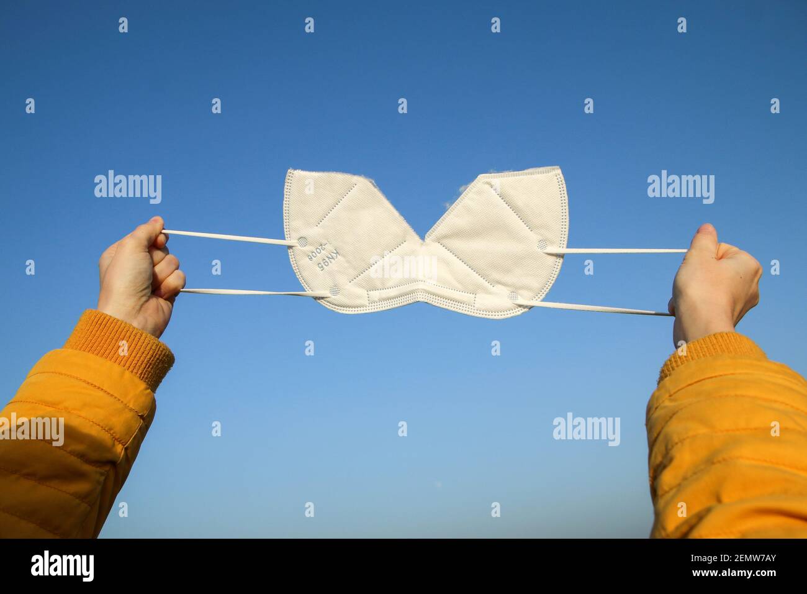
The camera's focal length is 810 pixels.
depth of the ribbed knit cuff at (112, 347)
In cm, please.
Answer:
61.5 centimetres
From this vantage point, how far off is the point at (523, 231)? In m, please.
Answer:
0.846 metres
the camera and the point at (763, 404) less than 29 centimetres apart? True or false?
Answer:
False
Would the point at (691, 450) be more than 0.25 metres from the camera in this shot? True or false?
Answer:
True
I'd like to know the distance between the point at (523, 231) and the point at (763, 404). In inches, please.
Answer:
14.5 inches
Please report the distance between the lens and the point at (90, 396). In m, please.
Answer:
0.571 metres
